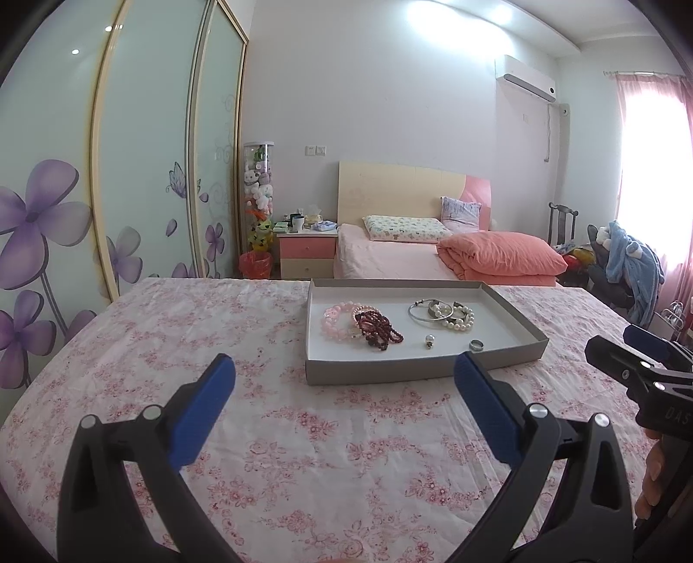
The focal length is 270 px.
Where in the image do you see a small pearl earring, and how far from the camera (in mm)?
[429,342], 337 mm

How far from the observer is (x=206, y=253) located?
156.8 cm

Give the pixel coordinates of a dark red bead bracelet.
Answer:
(379,329)

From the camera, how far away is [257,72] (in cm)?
170.0

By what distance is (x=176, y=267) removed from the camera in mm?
1232

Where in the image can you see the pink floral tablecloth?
(303, 433)

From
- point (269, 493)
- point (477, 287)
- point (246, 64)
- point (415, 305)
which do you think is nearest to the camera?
point (269, 493)

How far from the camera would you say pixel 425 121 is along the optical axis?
2015 mm

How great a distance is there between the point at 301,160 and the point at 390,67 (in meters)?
1.216

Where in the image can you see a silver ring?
[477, 344]

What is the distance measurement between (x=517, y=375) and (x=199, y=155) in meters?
1.763

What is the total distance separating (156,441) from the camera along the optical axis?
0.049m

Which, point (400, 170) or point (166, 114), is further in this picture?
point (400, 170)

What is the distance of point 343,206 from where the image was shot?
2196 millimetres

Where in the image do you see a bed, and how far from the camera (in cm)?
(433, 255), 169.1 cm

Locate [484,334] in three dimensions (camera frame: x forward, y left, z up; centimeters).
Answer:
(36.2, -21.2, -7.9)

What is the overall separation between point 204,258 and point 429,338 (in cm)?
158.7

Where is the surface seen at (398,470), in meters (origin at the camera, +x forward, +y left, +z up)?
(0.176, -0.043, -0.154)

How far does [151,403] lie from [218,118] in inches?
77.12

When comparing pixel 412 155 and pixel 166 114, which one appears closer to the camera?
pixel 166 114

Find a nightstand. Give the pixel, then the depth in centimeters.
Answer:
(308,253), 204.3 centimeters

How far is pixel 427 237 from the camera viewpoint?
1892 mm

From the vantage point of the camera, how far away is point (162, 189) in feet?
3.329
